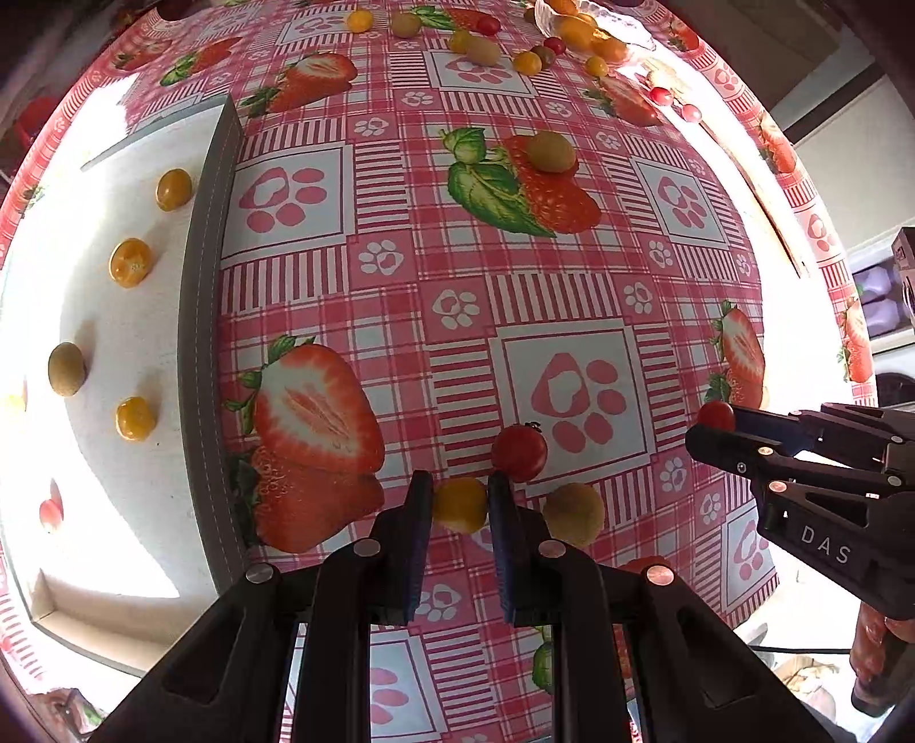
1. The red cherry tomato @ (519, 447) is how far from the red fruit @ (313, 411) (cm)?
Best guess: 8.2 cm.
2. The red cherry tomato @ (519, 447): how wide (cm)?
About 2.1 cm.
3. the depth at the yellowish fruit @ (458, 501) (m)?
0.116 m from the camera.
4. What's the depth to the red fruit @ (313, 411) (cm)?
13.2 cm, roughly.
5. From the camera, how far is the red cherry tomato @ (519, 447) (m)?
Estimated at 0.129 m.
